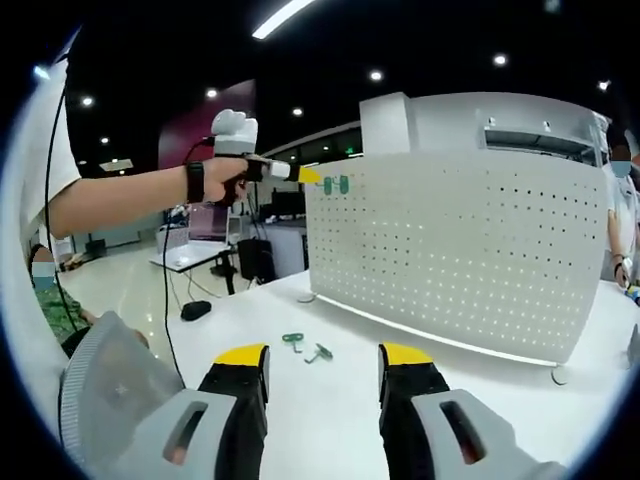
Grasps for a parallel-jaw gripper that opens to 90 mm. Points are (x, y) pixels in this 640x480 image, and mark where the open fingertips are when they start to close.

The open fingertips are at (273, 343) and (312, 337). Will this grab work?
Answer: Yes

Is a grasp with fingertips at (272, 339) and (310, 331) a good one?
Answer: No

